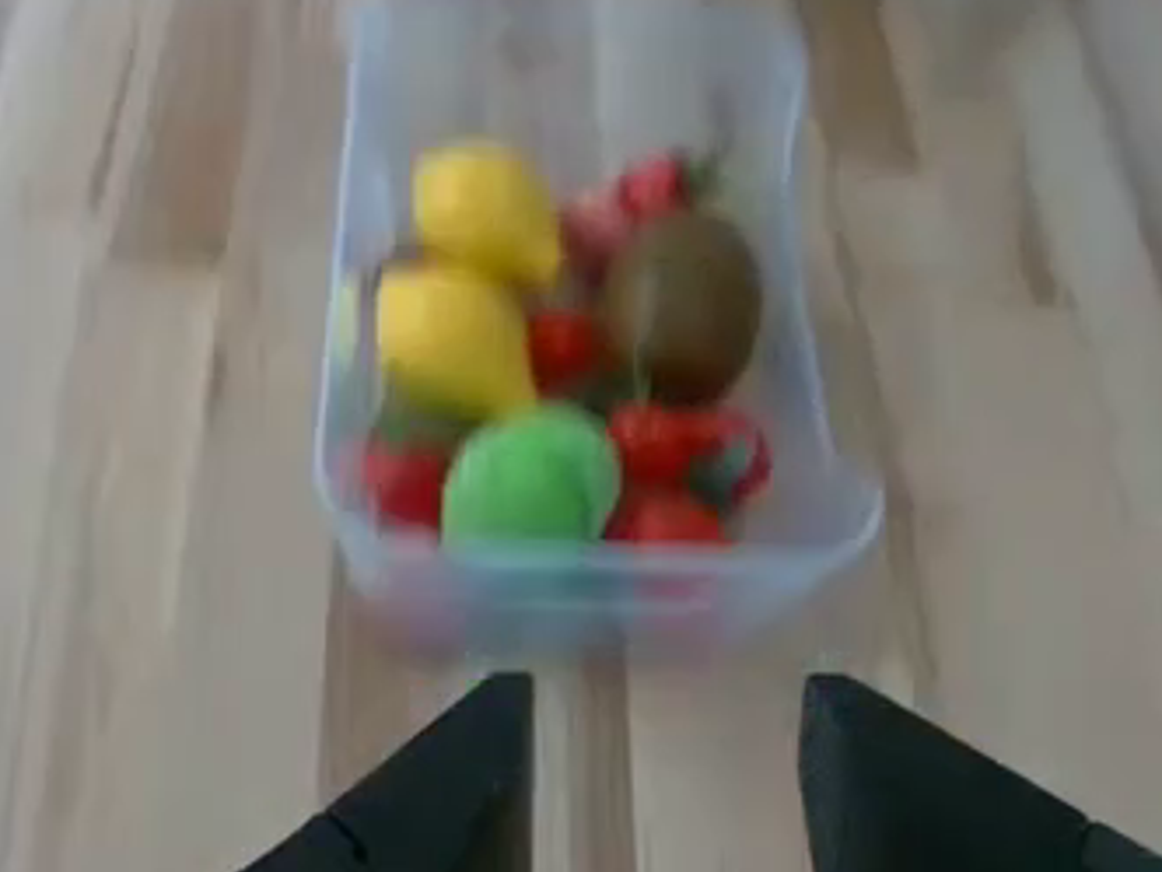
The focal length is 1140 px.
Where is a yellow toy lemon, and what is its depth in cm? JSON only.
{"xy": [488, 225], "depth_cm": 35.1}
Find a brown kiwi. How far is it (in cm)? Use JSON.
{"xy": [684, 295], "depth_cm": 33.9}
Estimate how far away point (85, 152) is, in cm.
39.2
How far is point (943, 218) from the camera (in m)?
0.44
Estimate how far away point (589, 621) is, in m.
0.31
